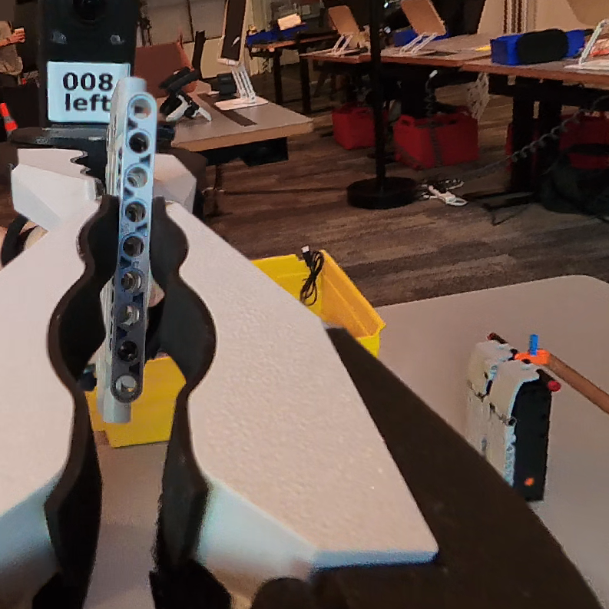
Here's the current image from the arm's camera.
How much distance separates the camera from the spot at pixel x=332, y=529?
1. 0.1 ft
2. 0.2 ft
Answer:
2
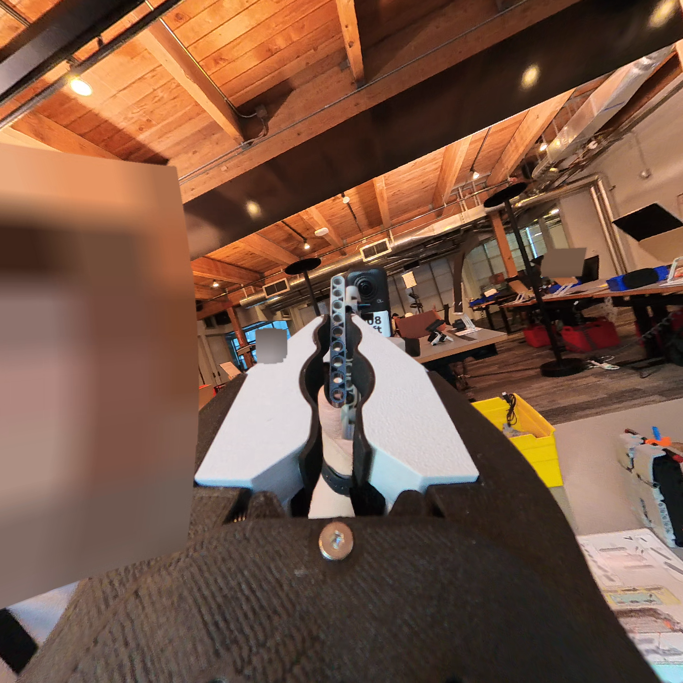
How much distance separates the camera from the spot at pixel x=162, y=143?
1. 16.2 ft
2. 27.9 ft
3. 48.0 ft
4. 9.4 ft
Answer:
4
